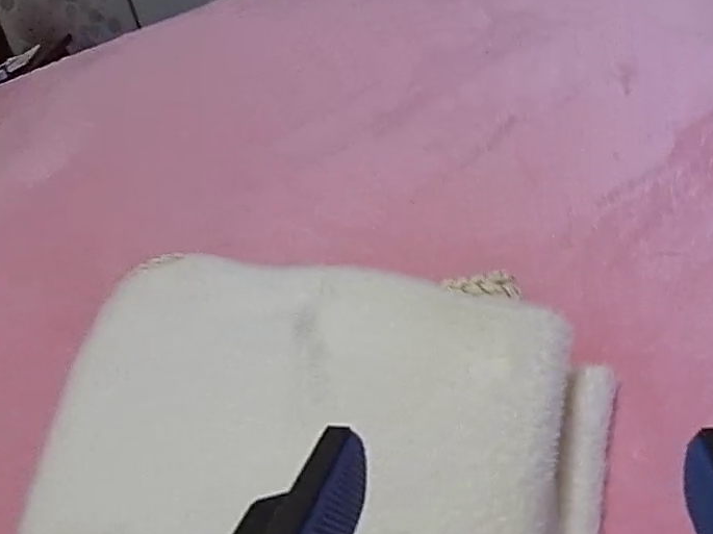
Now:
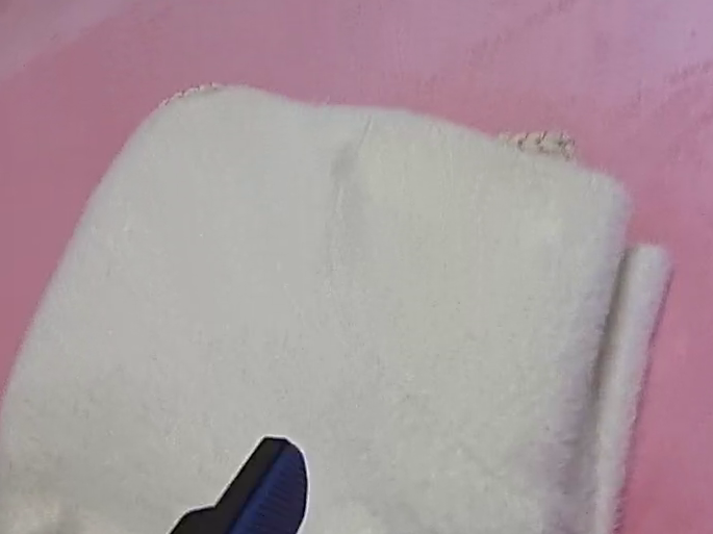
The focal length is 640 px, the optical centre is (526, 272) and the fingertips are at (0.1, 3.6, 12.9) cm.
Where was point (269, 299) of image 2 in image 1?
[256, 453]
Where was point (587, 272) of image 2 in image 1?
[536, 401]
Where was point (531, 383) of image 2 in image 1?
[496, 508]
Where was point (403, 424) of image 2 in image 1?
out of view
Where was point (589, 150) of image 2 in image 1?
[528, 285]
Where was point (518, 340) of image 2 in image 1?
[484, 471]
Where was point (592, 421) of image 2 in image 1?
out of view
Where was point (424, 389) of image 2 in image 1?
[400, 523]
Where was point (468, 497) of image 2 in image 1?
out of view
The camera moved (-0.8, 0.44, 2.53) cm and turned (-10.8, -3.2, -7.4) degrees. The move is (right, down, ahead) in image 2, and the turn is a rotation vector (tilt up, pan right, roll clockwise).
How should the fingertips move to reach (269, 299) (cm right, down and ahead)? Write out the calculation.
In image 1: (256, 453)
Lens distortion: too large to triangulate
Depth ≈ 25.7 cm
Right of the camera ≈ -11.0 cm
Down from the camera ≈ 1.1 cm
Offset = (right, down, depth) - fingertips = (-11.0, 1.1, 25.7) - (0.1, 3.6, 12.9) = (-11.1, -2.5, 12.8) cm
Between the fingers? no
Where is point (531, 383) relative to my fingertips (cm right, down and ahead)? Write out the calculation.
In image 1: (496, 508)
Lens distortion: too large to triangulate
Depth ≈ 23.7 cm
Right of the camera = (x - centre x) × depth / focal length = (531 - 526) × 23.7 / 640 = 0.2 cm
Down from the camera = (y - centre y) × depth / focal length = (383 - 272) × 23.7 / 640 = 4.1 cm
Offset = (right, down, depth) - fingertips = (0.2, 4.1, 23.7) - (0.1, 3.6, 12.9) = (0.1, 0.5, 10.8) cm
Between the fingers? no
